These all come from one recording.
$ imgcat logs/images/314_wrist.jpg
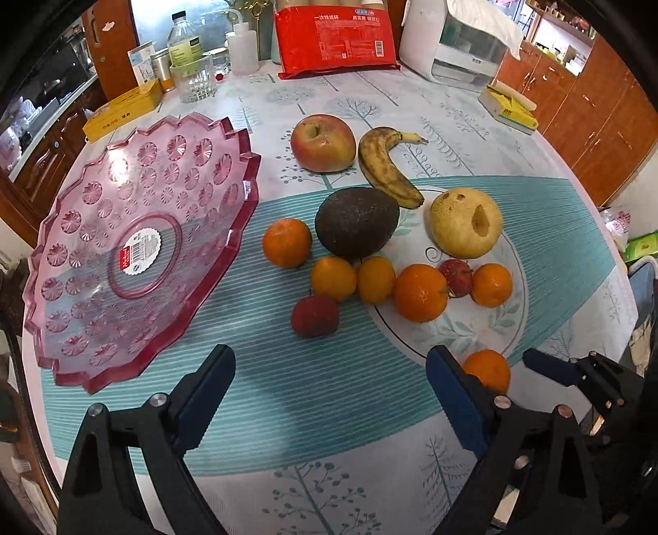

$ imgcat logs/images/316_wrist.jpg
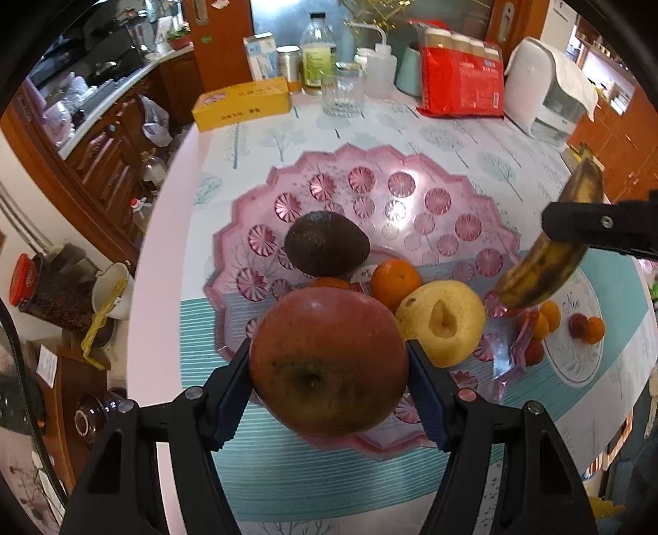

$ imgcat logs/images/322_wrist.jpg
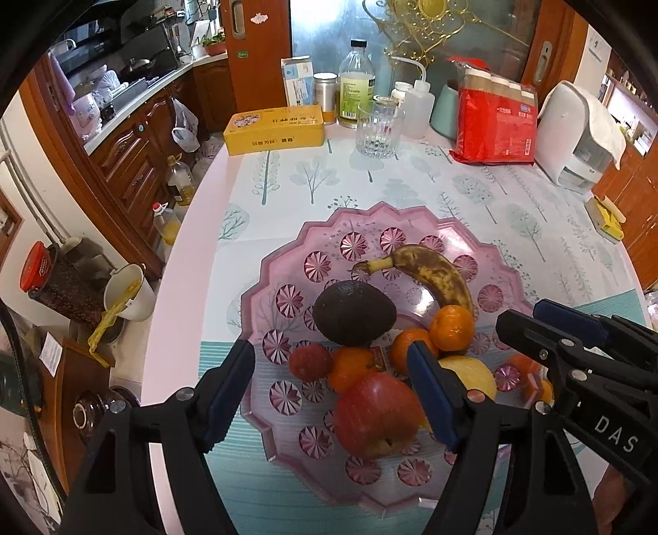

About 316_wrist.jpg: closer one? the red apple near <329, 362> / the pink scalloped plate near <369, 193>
The red apple
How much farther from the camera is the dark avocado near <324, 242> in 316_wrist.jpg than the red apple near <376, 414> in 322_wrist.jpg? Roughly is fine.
0.05 metres
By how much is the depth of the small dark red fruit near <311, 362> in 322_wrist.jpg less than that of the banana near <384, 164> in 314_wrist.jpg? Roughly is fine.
0.05 metres
